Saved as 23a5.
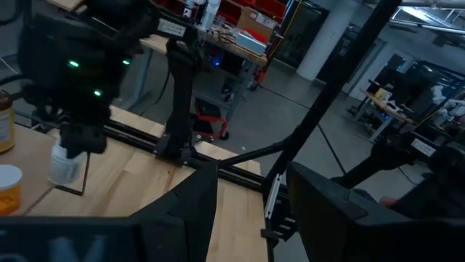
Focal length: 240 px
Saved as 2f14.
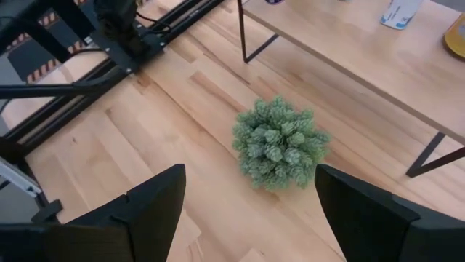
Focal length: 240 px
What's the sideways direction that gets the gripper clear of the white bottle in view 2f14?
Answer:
left
